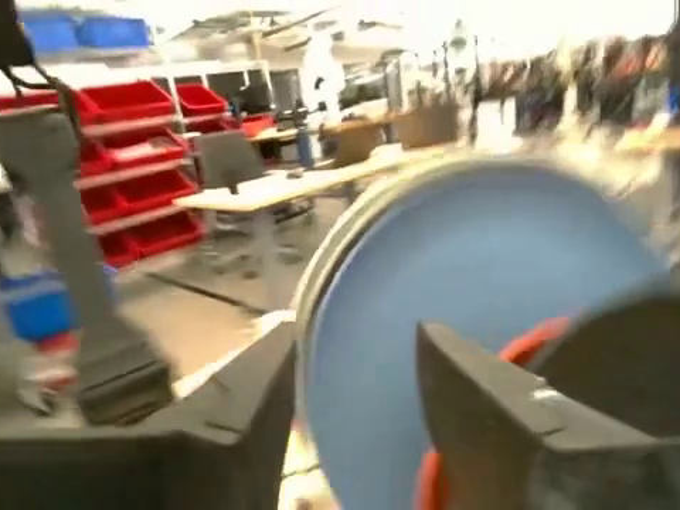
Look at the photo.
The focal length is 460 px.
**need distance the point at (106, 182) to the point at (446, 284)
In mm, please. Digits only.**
3085

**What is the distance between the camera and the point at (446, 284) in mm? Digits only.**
257

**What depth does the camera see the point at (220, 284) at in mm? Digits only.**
3070

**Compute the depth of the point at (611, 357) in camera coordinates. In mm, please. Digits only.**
212

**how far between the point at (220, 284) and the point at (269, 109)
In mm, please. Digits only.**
1785

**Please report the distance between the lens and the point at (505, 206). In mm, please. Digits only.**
274

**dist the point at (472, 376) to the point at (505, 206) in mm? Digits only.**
216

